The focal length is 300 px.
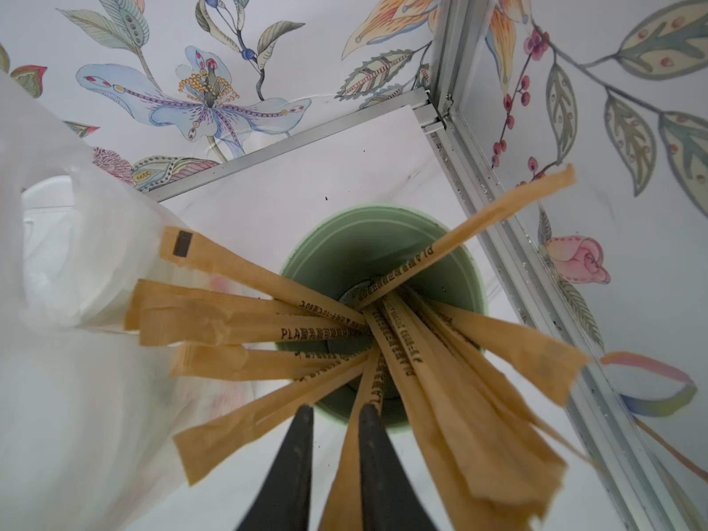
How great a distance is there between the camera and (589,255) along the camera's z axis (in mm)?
280

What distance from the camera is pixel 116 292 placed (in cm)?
15.1

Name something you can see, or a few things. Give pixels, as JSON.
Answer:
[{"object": "straw-crowded mint-green cup", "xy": [379, 249]}]

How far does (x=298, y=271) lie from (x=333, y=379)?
0.198 ft

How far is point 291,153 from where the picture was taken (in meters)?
0.366

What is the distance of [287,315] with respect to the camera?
0.490 ft

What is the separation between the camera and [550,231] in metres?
0.319

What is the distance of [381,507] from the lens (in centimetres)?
6.2

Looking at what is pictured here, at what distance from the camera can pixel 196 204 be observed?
0.358 m

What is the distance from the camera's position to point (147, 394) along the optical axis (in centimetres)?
13.7

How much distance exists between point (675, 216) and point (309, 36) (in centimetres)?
33.8

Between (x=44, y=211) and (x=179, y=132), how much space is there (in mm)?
242

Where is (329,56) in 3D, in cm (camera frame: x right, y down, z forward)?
(-2.9, -22.5, 33.3)

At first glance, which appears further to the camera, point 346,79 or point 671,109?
point 346,79

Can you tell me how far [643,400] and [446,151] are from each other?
288mm

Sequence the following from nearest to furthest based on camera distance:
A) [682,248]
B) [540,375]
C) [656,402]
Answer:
[540,375]
[682,248]
[656,402]

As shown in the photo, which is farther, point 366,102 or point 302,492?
point 366,102

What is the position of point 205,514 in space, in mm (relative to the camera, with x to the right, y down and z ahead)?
(-133, 207, 263)
